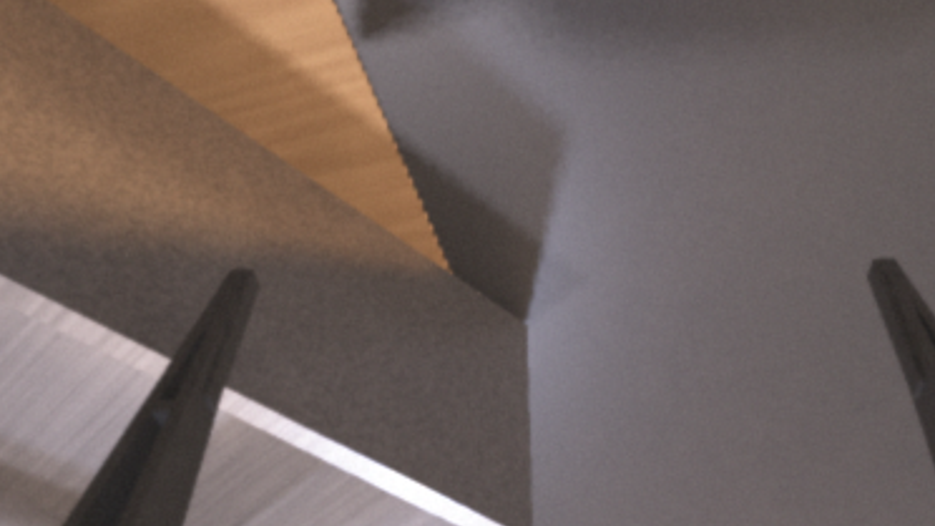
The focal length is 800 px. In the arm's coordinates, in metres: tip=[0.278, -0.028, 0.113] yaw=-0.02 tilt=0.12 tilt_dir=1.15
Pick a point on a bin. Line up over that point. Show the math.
Bin: at (16, 414)
Going straight down, the gripper lands at: (549, 90)
Offset right in the image ~ -0.162 m
Offset up in the image ~ -0.099 m
Image right, in the arm's axes = (cos(yaw), sin(yaw)) = (cos(-0.02), sin(-0.02)) = (1.000, -0.020)
Image up, in the arm's axes = (-sin(yaw), cos(yaw)) = (0.020, 1.000)
Move = offset right * image right + offset up * image up = -0.162 * (1.000, -0.020) + (-0.099) * (0.020, 1.000) = (-0.164, -0.096) m
Goal = tip + move = (0.278, -0.028) + (-0.164, -0.096) = (0.114, -0.124) m
Distance to move = sqrt((-0.164)**2 + (-0.096)**2) = 0.190 m
Already lined up (within 0.02 m)? 0.190 >= 0.02, so no
